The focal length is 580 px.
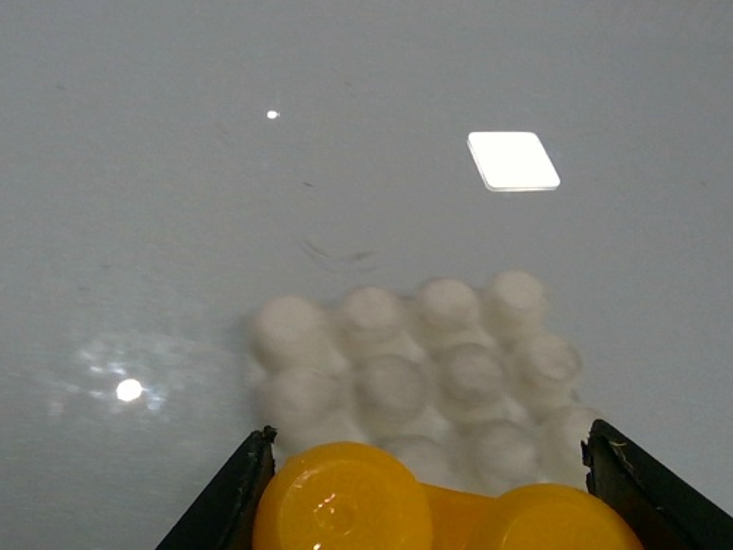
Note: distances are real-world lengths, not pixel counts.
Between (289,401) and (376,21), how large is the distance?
311 millimetres

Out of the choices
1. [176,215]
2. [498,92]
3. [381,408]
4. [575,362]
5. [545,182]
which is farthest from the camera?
[498,92]

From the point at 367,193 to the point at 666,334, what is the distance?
0.159 meters

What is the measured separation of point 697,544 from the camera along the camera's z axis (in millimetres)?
69

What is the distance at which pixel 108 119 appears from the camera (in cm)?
30.6

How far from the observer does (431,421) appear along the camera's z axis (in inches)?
8.37

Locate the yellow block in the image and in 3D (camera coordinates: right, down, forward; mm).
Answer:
(450, 547), at (12, 40, 82)

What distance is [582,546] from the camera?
0.075m

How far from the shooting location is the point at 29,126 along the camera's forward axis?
29.3 centimetres

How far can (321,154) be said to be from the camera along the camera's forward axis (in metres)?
0.313

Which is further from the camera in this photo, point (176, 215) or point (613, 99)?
point (613, 99)

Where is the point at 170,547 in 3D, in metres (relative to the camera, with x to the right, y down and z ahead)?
(-0.025, 0.034, 0.071)

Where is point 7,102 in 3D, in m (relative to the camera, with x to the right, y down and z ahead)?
(-0.187, -0.090, 0.303)

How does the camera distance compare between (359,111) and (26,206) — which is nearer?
(26,206)

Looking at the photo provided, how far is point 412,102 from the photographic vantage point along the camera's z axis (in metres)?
0.358

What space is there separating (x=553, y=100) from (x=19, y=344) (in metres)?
0.335

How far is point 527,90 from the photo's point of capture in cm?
38.7

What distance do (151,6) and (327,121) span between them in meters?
0.156
